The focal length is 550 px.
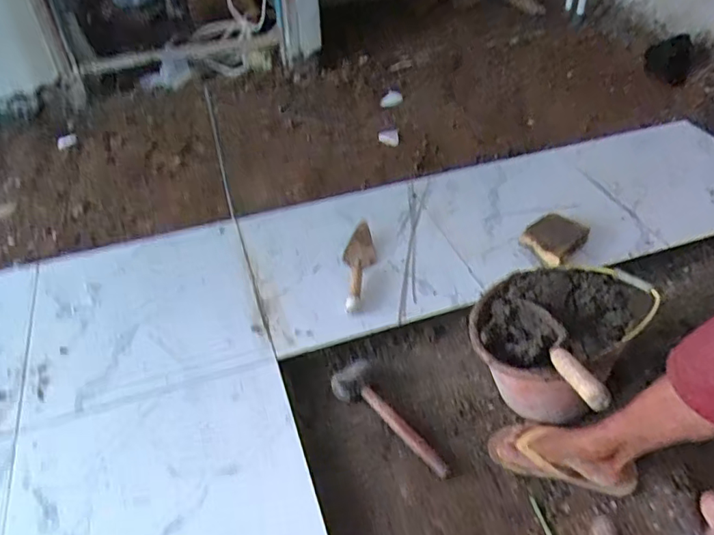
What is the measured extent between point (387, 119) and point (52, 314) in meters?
1.328

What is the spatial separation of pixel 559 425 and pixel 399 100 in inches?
56.50

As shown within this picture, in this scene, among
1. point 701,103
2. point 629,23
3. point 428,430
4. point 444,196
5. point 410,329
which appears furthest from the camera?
point 629,23

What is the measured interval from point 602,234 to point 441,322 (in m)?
0.496

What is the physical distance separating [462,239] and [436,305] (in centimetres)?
23.0

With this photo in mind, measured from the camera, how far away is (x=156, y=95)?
7.263 feet

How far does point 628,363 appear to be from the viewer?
3.647 ft

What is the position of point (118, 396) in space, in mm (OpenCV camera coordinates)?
(-464, 251, 1065)

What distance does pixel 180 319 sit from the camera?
1165 millimetres

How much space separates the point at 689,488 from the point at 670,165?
100.5 centimetres

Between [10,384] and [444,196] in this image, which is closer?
[10,384]

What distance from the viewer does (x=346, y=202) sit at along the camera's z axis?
145.1 centimetres

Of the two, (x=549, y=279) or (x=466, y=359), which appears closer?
(x=549, y=279)

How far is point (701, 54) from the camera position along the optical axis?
2.050 m

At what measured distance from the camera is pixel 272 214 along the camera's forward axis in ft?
4.705

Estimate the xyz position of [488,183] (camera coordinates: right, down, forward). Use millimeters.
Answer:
(366, -233, 1526)

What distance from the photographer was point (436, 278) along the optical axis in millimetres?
1292

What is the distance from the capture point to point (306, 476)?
3.138ft

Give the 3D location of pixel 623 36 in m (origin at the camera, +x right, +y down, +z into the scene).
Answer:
(1.038, -0.900, 2.130)

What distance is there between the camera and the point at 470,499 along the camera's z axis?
0.963 m

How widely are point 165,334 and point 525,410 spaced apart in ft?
2.415

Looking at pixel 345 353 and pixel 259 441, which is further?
pixel 345 353

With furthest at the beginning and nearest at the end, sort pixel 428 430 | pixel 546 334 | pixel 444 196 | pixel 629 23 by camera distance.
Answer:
pixel 629 23
pixel 444 196
pixel 428 430
pixel 546 334
